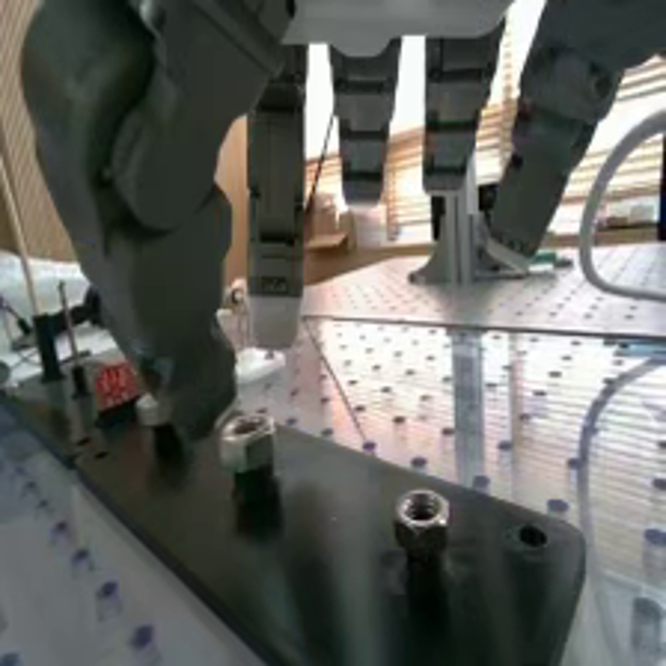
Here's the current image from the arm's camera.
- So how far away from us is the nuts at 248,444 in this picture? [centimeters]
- ~13.4 centimeters
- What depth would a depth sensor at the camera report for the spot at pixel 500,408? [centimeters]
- ~18.8 centimeters
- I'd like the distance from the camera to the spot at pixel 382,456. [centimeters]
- ~16.8 centimeters
